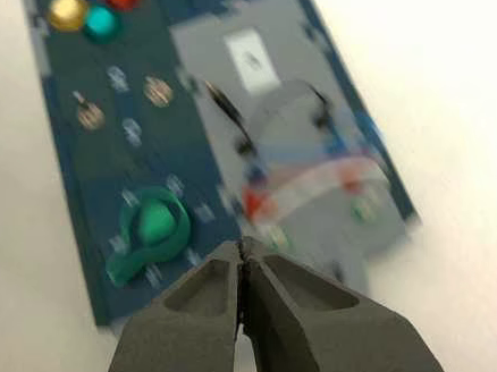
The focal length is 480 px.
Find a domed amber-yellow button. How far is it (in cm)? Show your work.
Location: (67, 10)
Endpoints: (48, 12), (85, 12)
Span in the image = 85 - 48 = 37 px
Real span ≈ 3.1 cm
Distance = focal length · real span / span in the image = 480 · 3.1 / 37 = 40.2 cm
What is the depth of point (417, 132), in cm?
41.2
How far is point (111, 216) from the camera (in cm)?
33.3
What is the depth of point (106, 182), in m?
0.343
